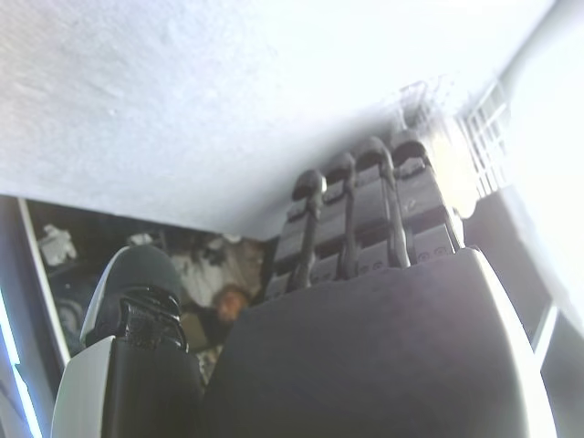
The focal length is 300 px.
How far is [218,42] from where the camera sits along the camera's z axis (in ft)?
0.706

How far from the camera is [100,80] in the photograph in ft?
0.666

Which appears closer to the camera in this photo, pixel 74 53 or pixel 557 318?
pixel 74 53

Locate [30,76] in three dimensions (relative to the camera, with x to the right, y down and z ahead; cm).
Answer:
(-17.2, -9.6, 17.8)

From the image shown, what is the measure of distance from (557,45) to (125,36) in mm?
487

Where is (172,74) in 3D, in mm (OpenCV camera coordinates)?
(-105, -119, 224)

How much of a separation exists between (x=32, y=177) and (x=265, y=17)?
0.788ft

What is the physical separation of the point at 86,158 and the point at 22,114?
0.227ft

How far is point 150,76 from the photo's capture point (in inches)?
8.53

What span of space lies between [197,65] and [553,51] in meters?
0.448

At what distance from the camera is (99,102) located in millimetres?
219

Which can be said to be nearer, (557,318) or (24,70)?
(24,70)

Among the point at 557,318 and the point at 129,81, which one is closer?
the point at 129,81

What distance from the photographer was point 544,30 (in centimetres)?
37.7

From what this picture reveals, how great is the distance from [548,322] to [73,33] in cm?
79.2

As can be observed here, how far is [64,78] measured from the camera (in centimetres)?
18.9

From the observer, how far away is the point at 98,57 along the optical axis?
187 mm

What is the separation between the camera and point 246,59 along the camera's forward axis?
24.0cm

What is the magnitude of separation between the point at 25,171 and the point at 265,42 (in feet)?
0.742

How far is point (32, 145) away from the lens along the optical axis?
0.227 metres

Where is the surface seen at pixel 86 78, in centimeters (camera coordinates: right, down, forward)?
(-15.0, -10.3, 19.7)
